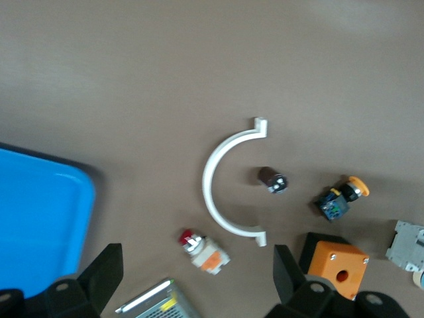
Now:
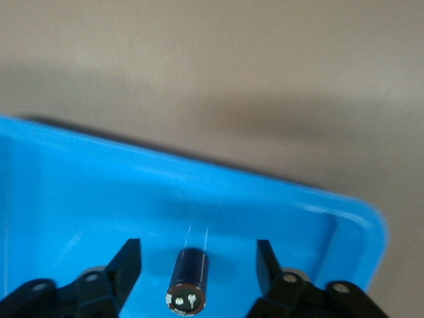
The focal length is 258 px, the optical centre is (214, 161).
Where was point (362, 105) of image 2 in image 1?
[88, 114]
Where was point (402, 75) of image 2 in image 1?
[109, 98]
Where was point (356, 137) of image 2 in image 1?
[87, 133]
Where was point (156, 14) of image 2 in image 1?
out of view
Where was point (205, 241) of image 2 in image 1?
out of view
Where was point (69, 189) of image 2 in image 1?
out of view
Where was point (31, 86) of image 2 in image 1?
out of view
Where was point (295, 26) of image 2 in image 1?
[41, 66]
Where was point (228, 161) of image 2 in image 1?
[5, 144]
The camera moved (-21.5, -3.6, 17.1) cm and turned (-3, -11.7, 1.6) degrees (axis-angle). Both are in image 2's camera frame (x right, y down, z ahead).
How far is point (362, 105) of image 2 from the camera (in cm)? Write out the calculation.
Match in image 1: (88, 114)
Lens distortion: small
Corrected for the turn = (88, 114) rotated by (3, 11.7, -1.6) degrees = (146, 106)
Disparity in x = 146 - 362 = -216 px
Pixels from centre = 146 - 214 = -68 px
Depth = (focal length * move right - pixels from centre * move ahead) / disparity = (258 * (-21.5) - (-68) * 17.1) / (-216) = (-5547 - (-1162.8)) / (-216) = -4384.2 / (-216) = 20.3 cm
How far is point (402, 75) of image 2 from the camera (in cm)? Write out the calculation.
Match in image 1: (109, 98)
Lens distortion: small
Corrected for the turn = (109, 98) rotated by (3, 11.7, -1.6) degrees = (164, 90)
Disparity in x = 164 - 402 = -238 px
Pixels from centre = 164 - 214 = -50 px
Depth = (focal length * move right - pixels from centre * move ahead) / disparity = (258 * (-21.5) - (-50) * 17.1) / (-238) = (-5547 - (-855)) / (-238) = -4692 / (-238) = 19.7 cm
